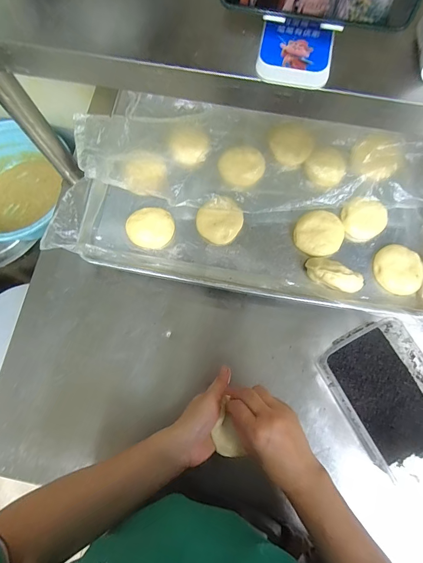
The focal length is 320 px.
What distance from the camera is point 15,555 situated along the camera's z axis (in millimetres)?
307

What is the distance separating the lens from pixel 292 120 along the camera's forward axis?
615mm

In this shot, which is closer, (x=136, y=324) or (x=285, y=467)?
(x=285, y=467)

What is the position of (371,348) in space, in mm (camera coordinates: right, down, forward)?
(258, 108, 519)

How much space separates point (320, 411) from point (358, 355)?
4.30 inches

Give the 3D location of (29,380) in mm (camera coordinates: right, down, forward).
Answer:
(-300, 163, 531)

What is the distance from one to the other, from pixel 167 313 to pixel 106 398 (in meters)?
0.17

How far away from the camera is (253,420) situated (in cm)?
36.4

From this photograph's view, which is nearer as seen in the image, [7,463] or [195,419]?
[195,419]

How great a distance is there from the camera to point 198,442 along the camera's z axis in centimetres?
39.1

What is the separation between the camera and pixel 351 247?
58.4cm

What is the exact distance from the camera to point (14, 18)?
33.5 cm

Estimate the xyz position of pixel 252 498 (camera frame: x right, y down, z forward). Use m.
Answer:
(0.072, 0.375, 0.555)

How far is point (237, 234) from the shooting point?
0.58 m

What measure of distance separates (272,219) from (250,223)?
4.2cm

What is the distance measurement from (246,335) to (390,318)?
9.15 inches

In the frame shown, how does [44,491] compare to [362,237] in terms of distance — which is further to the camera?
[362,237]

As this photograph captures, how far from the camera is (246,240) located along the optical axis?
1.910 ft

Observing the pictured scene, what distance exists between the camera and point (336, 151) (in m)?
0.59

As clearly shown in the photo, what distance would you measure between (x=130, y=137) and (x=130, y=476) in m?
0.43

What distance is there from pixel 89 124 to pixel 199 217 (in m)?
0.23
